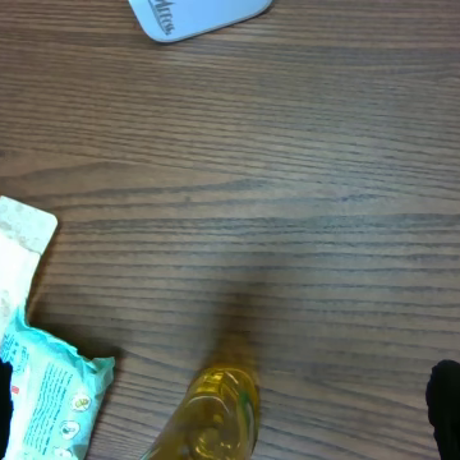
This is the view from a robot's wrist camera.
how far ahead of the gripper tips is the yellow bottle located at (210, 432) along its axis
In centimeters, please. The approach depth from the fingertips to the yellow bottle located at (210, 432) is about 5 cm.
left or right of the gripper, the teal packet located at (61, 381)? Relative to the end effector, the teal packet located at (61, 381) falls on the left.
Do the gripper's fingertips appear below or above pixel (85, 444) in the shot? In the shot, the gripper's fingertips are above pixel (85, 444).
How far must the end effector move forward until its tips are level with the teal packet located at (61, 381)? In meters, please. Along where the gripper points, the separation between its tips and the teal packet located at (61, 381) is 0.11 m.
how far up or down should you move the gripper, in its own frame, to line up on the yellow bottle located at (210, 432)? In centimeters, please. The TCP, moving up or down in gripper coordinates to center on the yellow bottle located at (210, 432), needs to go 8 cm down.
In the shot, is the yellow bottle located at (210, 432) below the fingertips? Yes.
